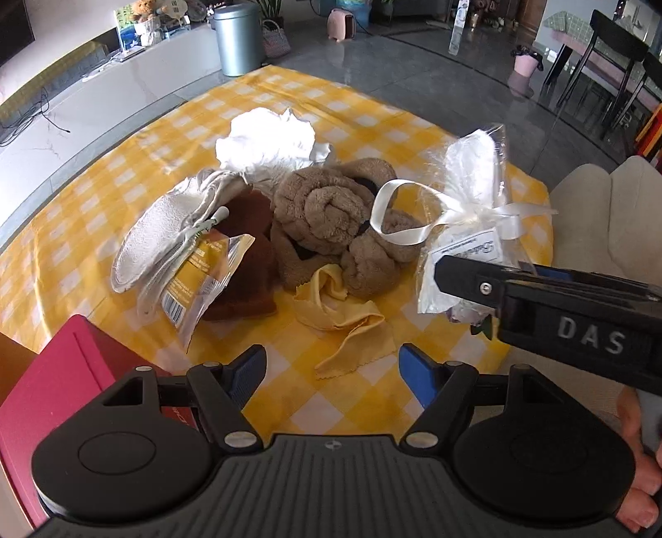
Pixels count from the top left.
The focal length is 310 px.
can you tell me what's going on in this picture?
a black gripper is held over a table with a yellow and white checked cloth, where a brown fluffy bundle, some crumpled white material, a small yellow cloth and a clear bag tied with white ribbon are laid out in a living space.
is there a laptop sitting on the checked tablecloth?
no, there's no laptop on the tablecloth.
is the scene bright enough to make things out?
yes, it's well lit and the things on the table are easy to see.
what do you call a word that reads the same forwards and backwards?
a palindrome
How far from the white crumpled cloth near column 269, row 137 is the yellow label near column 198, row 282?
0.153 meters
